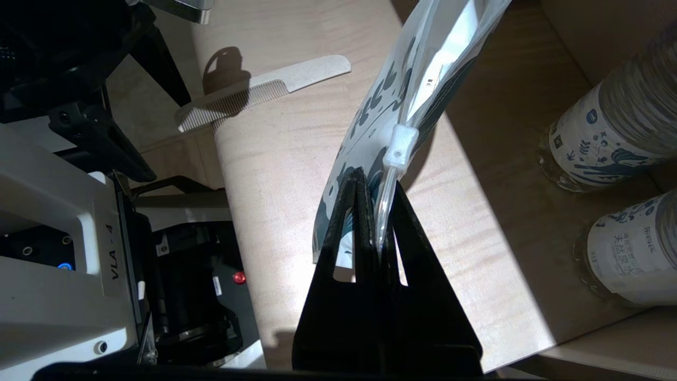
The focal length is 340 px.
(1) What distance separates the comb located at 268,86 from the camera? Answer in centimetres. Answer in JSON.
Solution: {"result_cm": 32.0}
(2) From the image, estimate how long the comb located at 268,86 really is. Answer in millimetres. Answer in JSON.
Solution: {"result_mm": 169}
